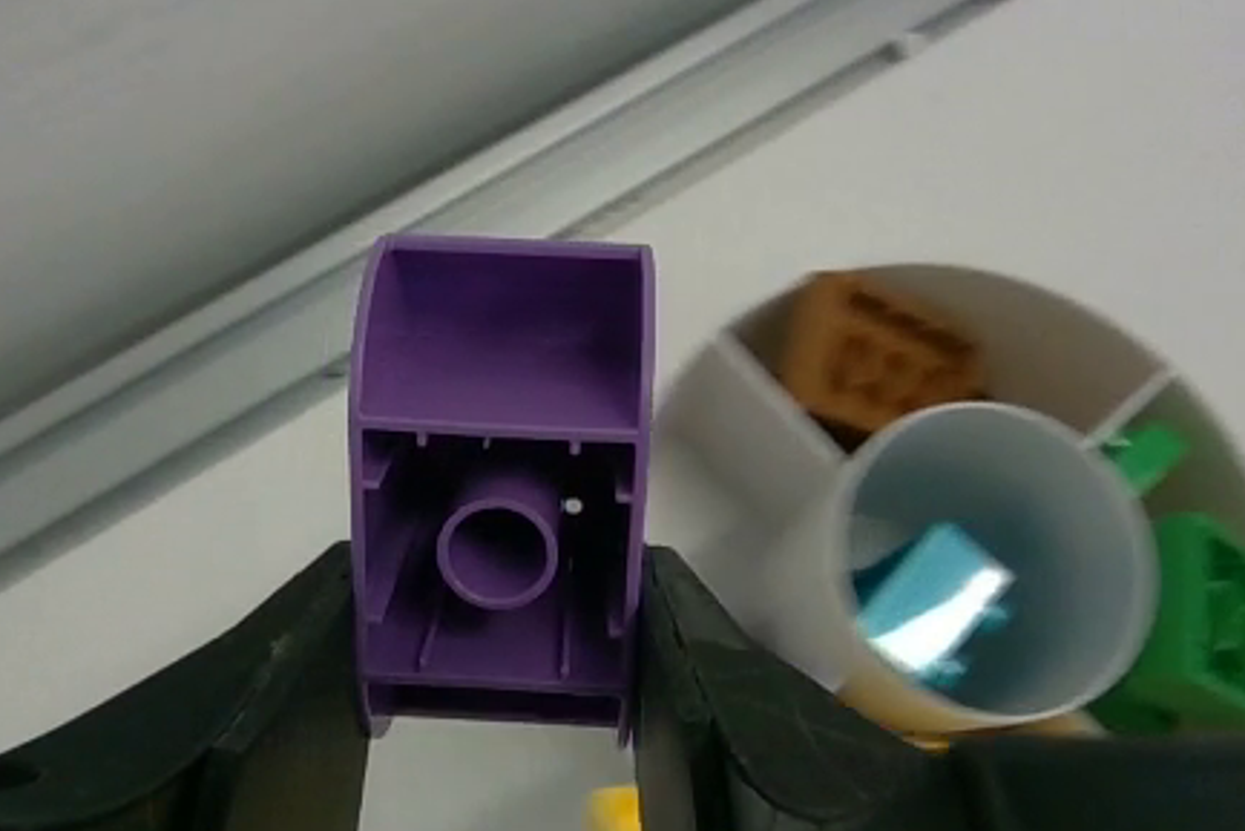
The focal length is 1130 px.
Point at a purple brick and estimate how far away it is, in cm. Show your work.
Position in the image: (501, 360)
Opposite edges: (488, 720), (506, 243)
Span in pixels = √((506 − 488)² + (720 − 243)²) = 477 px
True span ≈ 5.7 cm
Depth = focal length × true span / span in pixels = 1130 × 5.7 / 477 = 13.5 cm
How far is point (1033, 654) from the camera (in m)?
0.229
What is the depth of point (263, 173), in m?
0.365
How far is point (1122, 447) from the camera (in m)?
0.248
